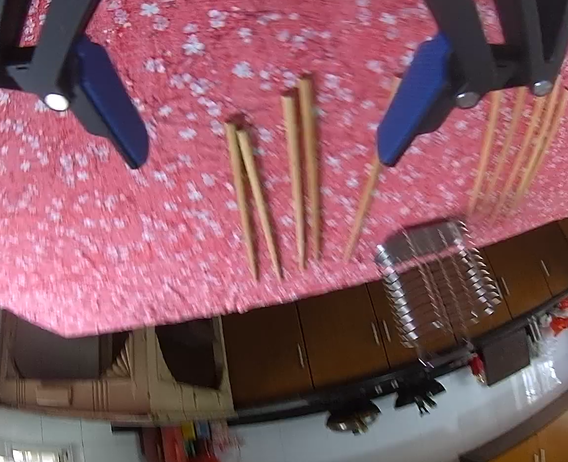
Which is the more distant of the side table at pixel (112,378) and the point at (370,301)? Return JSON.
{"answer": "point at (370,301)"}
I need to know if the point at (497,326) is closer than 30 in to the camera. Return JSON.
{"answer": false}
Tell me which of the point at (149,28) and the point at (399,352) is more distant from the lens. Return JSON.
{"answer": "point at (399,352)"}
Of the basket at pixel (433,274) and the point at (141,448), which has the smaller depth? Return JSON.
{"answer": "basket at pixel (433,274)"}
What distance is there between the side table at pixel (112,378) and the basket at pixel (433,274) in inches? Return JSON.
{"answer_in": 31.0}
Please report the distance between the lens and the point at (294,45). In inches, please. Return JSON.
{"answer_in": 6.2}
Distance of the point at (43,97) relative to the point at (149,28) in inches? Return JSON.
{"answer_in": 4.1}
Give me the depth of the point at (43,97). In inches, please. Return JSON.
{"answer_in": 2.3}
